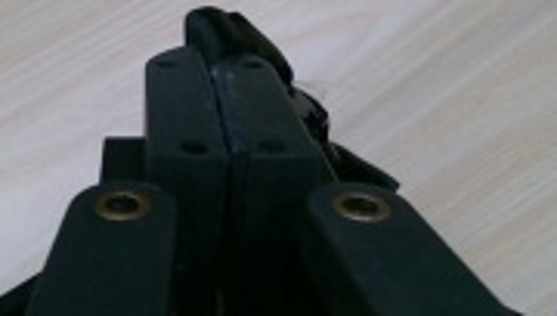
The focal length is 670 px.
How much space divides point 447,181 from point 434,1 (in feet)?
0.28

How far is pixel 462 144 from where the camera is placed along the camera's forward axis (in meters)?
0.29

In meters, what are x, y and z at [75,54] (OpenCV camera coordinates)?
(-0.097, -0.049, 0.308)

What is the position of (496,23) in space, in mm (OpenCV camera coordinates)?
(94, -60, 314)

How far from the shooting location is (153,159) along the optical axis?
0.09 metres

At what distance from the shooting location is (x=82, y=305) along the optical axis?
0.06m

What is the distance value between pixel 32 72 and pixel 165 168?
0.24 m

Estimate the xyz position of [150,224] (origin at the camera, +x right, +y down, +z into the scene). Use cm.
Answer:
(-1.4, 0.7, 7.3)

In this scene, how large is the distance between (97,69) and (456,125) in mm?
159

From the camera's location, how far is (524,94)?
0.989 feet

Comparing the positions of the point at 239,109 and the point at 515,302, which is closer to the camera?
the point at 239,109

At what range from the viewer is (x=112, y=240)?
70mm

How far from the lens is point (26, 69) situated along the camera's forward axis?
30.4 centimetres

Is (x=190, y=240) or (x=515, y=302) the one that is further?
(x=515, y=302)

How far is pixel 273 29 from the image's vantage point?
0.31m

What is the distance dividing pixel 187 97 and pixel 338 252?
0.146 feet

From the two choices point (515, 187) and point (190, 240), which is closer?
point (190, 240)

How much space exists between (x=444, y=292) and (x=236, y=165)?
1.26 inches

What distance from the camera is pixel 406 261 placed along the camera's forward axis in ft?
0.24

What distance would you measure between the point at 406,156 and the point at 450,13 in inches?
2.88

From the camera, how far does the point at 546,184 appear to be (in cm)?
28.8
